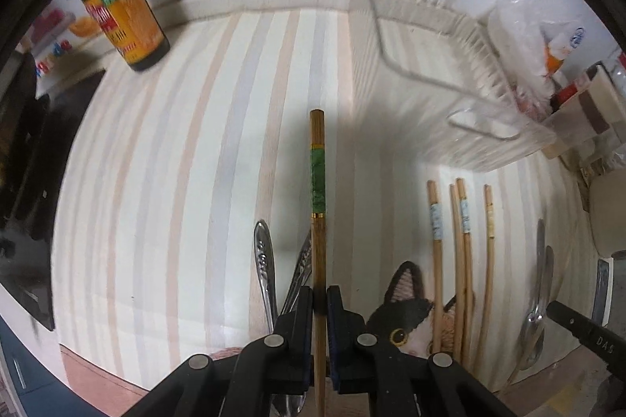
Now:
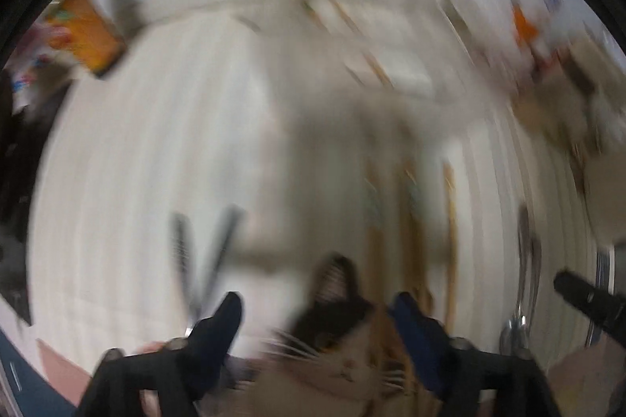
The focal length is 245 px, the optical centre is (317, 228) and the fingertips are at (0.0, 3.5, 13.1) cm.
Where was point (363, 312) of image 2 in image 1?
[426, 310]
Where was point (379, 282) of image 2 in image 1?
[437, 285]
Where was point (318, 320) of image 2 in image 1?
[391, 317]
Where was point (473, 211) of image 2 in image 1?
[505, 224]
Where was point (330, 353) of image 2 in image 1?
[402, 345]
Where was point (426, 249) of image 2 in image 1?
[472, 257]
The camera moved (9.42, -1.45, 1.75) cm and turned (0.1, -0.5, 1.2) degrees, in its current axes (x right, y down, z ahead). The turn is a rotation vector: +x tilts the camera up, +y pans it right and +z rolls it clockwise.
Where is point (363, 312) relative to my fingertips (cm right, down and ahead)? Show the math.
Match in image 1: (426, 310)
Lens distortion: too large to triangulate
Estimated depth ~ 16.3 cm
Right of the camera ~ 3.2 cm
Down from the camera ~ 5.9 cm
From the fingertips = (right, down, depth) - fingertips = (3.2, 5.9, 16.3) - (0.0, 3.5, 13.1) = (3.2, 2.4, 3.2) cm
Between the fingers? no
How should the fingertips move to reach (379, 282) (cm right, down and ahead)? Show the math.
Match in image 1: (437, 285)
Lens distortion: too large to triangulate
Estimated depth ~ 16.7 cm
Right of the camera ~ 4.4 cm
Down from the camera ~ 3.8 cm
From the fingertips = (right, down, depth) - fingertips = (4.4, 3.8, 16.7) - (0.0, 3.5, 13.1) = (4.4, 0.3, 3.6) cm
Between the fingers? no
